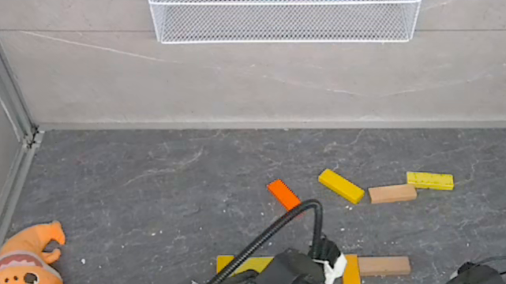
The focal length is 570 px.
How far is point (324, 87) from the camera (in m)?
1.195
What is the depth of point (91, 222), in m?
1.082
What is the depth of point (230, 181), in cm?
114.3
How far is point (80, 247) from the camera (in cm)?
104.5
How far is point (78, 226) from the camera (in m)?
1.072
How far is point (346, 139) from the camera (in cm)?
121.6
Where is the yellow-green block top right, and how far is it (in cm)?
(418, 179), 112.8 cm
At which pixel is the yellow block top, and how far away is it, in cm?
(342, 187), 112.0 cm
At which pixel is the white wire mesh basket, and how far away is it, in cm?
(344, 1), 95.2 cm
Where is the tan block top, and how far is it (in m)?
(382, 194), 1.113 m
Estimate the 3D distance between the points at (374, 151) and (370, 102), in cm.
10.7
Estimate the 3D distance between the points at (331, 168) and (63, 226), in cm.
52.5
